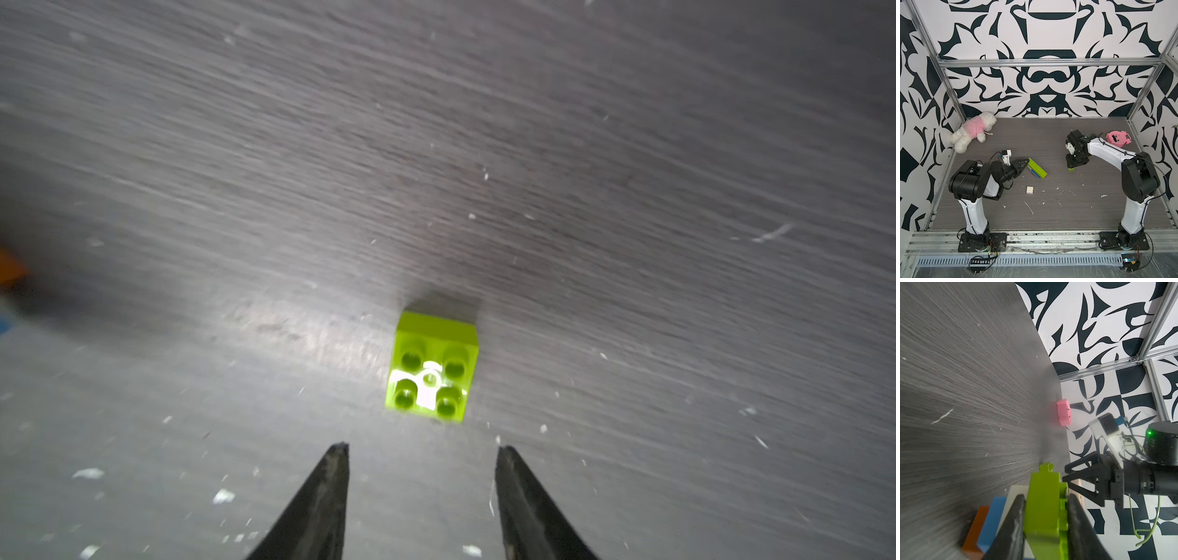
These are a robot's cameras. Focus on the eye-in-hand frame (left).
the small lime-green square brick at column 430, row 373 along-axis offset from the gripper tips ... 0.029 metres
